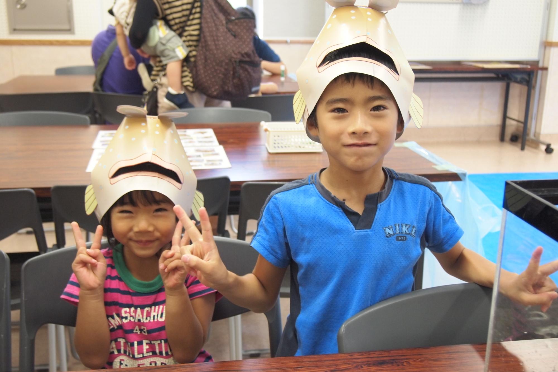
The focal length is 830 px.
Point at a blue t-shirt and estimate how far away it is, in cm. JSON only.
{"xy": [348, 252], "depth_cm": 142.5}
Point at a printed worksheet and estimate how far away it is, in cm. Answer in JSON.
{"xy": [182, 133], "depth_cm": 267.3}
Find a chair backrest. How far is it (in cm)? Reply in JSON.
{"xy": [62, 312], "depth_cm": 162.6}
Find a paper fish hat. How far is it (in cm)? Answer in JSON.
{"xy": [143, 163], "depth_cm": 155.1}
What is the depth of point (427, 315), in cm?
139.9
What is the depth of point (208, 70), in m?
2.925
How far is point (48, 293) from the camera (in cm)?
162.2
